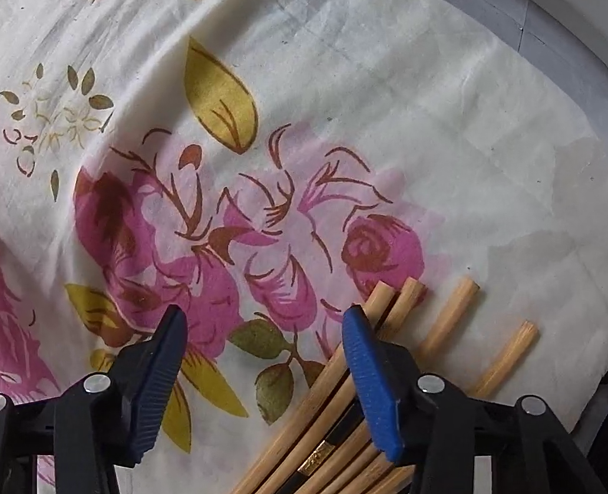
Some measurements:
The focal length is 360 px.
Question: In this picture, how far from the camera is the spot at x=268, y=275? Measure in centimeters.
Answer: 13.7 cm

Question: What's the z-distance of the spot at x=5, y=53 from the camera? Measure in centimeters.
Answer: 12.7 cm

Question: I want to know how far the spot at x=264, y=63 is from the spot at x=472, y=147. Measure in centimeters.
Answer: 9.1 cm

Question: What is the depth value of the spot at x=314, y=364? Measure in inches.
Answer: 5.5 in

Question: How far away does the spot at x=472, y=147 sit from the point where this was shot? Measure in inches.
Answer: 5.3 in

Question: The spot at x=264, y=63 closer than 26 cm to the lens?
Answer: yep

